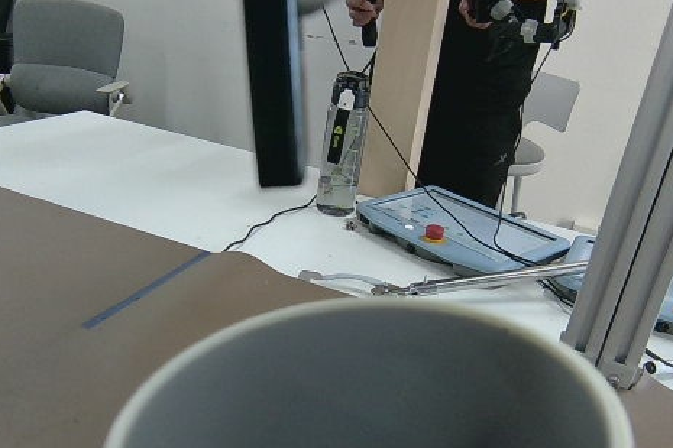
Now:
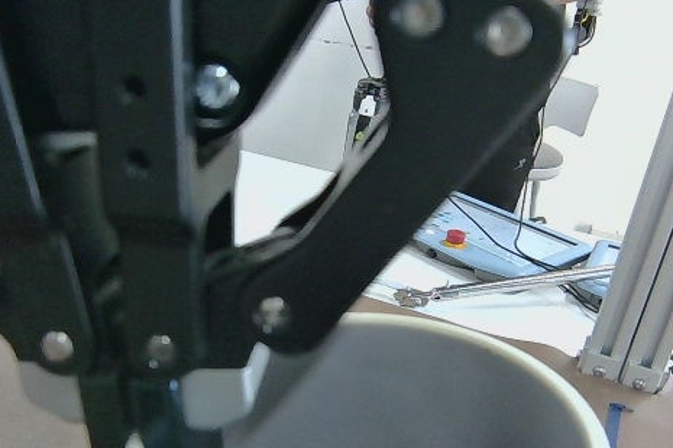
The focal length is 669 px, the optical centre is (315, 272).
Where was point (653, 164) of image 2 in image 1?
[627, 155]
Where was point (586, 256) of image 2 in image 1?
[565, 252]
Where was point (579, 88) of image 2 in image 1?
[560, 84]
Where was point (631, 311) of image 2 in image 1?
[606, 304]
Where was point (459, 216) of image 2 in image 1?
[438, 211]
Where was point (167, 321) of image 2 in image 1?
moved
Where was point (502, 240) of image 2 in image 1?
[481, 236]
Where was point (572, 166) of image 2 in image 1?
[553, 162]
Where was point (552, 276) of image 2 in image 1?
[530, 272]
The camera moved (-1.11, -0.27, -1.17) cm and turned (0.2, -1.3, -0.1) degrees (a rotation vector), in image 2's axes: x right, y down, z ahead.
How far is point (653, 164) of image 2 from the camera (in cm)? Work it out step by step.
Same point in image 1: (627, 155)
Lens distortion: small
With the camera's turn undone = (627, 155) rotated by (-0.2, 1.3, 0.1) degrees = (646, 157)
Shift in x = 646 − 653 = -7 px, too small to triangulate
Depth ≈ 49.7 cm
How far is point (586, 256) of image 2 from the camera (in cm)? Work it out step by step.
Same point in image 1: (565, 252)
Lens distortion: small
With the camera's turn undone = (565, 252) rotated by (-0.2, 1.3, 0.1) degrees = (582, 255)
Shift in x = 582 − 586 = -4 px, too small to triangulate
Depth ≈ 105.2 cm
